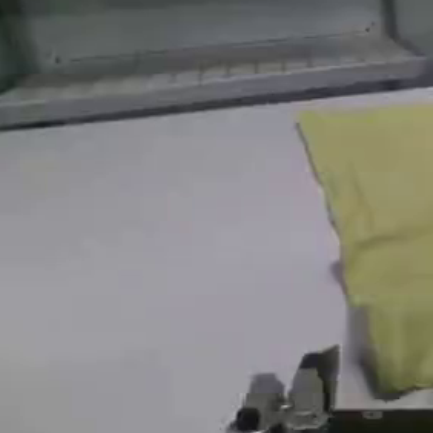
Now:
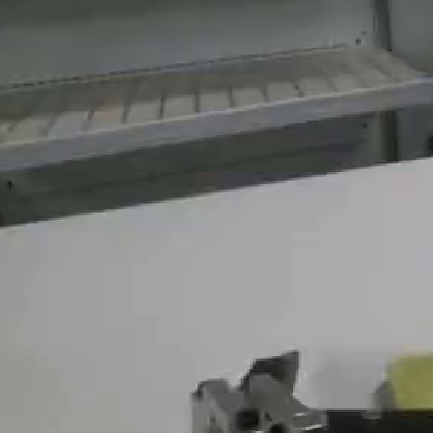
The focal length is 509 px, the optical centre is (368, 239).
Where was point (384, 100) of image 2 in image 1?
[379, 72]
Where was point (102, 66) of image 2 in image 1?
[158, 45]
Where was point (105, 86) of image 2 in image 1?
[160, 60]
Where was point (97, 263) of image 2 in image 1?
[151, 136]
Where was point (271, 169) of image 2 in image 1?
hidden
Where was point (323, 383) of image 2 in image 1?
[264, 174]
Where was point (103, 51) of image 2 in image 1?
[160, 32]
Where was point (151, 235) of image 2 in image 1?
[184, 126]
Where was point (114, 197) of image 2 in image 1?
hidden
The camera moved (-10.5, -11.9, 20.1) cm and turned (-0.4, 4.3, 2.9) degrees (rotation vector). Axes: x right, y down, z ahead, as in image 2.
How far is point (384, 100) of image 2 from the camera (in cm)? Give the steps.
Same point in image 1: (379, 72)
Lens distortion: small
Without the rotation = (379, 72) rotated by (0.4, -4.3, -2.9) degrees = (332, 68)
Shift in x = 332 − 384 = -52 px
Pixels from centre = 332 − 368 = -36 px
Depth = (focal length × move right − pixels from centre × move ahead) / shift = (509 × (-10.5) − (-36) × 20.1) / (-52) = (-5344.5 − (-723.6)) / (-52) = -4620.9 / (-52) = 88.9 cm
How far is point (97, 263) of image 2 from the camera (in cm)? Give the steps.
Same point in image 1: (151, 136)
Lens distortion: small
Without the rotation = (151, 136) rotated by (0.4, -4.3, -2.9) degrees = (99, 141)
Shift in y = 141 − 263 = -122 px
Pixels from centre = 141 − 239 = -98 px
Depth = (focal length × move down − pixels from centre × move ahead) / shift = (509 × (-11.9) − (-98) × 20.1) / (-122) = (-6057.1 − (-1969.8)) / (-122) = -4087.3 / (-122) = 33.5 cm
